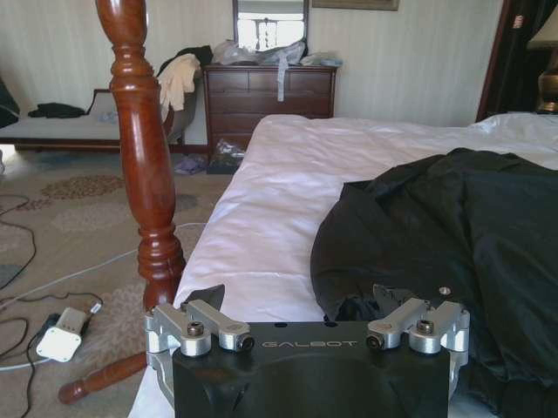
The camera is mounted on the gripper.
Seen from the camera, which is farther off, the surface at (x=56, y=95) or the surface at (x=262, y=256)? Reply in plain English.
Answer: Of the two, the surface at (x=56, y=95) and the surface at (x=262, y=256), the farther is the surface at (x=56, y=95).
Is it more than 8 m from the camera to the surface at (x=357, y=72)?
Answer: no
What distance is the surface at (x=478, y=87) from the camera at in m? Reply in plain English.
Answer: The surface at (x=478, y=87) lies at roughly 3.5 m from the camera.
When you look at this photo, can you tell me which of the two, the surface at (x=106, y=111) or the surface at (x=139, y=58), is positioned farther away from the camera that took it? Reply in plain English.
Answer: Comparing the surface at (x=139, y=58) and the surface at (x=106, y=111), the more distant object is the surface at (x=106, y=111).
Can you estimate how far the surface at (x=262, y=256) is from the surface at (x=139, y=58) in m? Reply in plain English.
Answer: The surface at (x=262, y=256) lies at a distance from the surface at (x=139, y=58) of about 0.4 m.
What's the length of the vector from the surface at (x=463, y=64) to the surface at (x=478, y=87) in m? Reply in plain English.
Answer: A straight line from the surface at (x=463, y=64) to the surface at (x=478, y=87) would be 0.3 m long.
